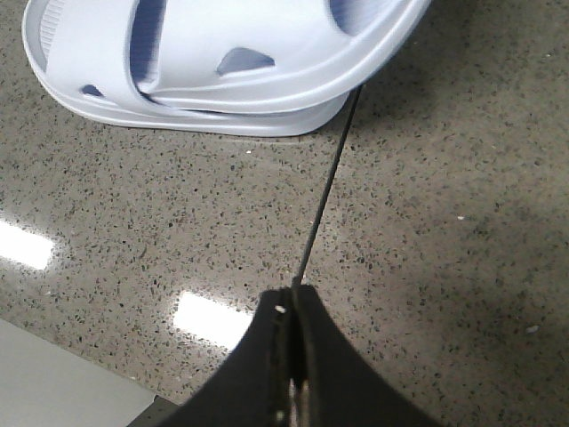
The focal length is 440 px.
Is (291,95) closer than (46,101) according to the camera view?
Yes

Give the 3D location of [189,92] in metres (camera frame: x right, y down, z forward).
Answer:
(-0.049, -0.060, 0.236)

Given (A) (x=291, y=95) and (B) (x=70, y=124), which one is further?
(B) (x=70, y=124)

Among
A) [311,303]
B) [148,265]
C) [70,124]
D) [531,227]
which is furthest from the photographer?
[70,124]

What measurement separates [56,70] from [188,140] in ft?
0.32

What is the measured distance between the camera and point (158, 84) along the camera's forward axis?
24.6cm

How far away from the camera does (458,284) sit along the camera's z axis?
0.757 ft

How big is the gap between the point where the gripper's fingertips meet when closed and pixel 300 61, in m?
0.12

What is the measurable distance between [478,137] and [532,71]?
48 millimetres

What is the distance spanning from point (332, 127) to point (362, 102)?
2.4cm

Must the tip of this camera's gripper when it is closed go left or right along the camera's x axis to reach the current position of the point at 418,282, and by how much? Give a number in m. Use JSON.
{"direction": "right", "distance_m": 0.070}

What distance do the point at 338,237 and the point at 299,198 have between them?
3.4 centimetres

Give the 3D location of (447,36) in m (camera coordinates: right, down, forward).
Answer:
(0.100, -0.101, 0.266)

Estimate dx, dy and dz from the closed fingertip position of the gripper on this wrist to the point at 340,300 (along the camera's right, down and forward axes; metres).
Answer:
(0.030, 0.022, 0.128)

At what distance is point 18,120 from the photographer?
344 mm

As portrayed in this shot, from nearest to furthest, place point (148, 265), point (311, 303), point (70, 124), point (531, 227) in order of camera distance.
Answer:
1. point (311, 303)
2. point (531, 227)
3. point (148, 265)
4. point (70, 124)

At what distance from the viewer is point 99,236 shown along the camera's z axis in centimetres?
29.7

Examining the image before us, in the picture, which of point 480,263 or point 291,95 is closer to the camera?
point 291,95

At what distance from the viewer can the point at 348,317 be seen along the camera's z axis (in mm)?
241

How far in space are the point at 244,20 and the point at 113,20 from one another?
0.362 feet

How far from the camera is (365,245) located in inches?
9.77

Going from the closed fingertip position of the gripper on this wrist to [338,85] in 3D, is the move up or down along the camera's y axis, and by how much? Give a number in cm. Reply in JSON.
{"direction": "up", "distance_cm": 8.4}

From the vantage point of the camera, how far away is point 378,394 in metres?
0.07

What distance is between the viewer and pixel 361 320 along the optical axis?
239 millimetres

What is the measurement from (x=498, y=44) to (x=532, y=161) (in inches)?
2.90

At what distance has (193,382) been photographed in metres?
0.25

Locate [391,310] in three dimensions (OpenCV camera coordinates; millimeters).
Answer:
(59, 57, 236)
